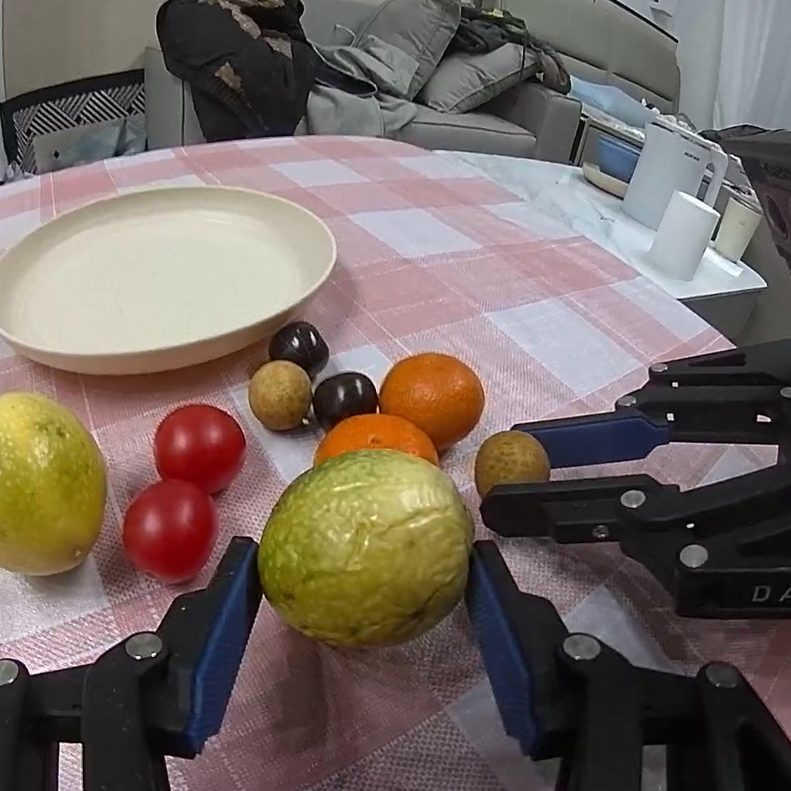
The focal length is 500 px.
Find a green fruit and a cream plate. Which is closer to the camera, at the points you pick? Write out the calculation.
Green fruit: pixel (365, 554), depth ≈ 10.4 cm
Cream plate: pixel (179, 275), depth ≈ 31.2 cm
Depths: 10.4 < 31.2
Closer to the camera: green fruit
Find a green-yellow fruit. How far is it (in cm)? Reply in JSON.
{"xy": [26, 469], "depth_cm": 12.8}
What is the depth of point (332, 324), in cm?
30.1
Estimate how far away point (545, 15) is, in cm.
201.4
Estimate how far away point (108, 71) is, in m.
1.456
